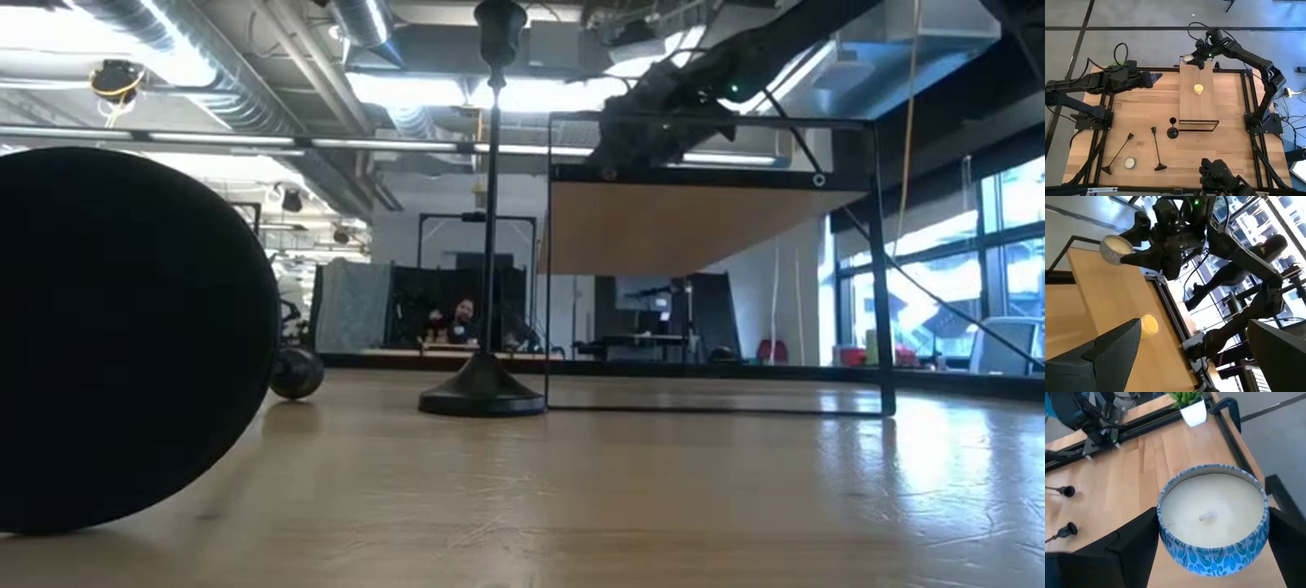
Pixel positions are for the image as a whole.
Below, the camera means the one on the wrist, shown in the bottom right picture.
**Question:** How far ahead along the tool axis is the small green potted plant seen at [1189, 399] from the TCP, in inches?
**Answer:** 16.2

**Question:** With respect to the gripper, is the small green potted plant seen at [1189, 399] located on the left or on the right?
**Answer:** left

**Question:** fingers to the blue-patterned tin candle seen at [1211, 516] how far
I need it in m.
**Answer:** 0.012

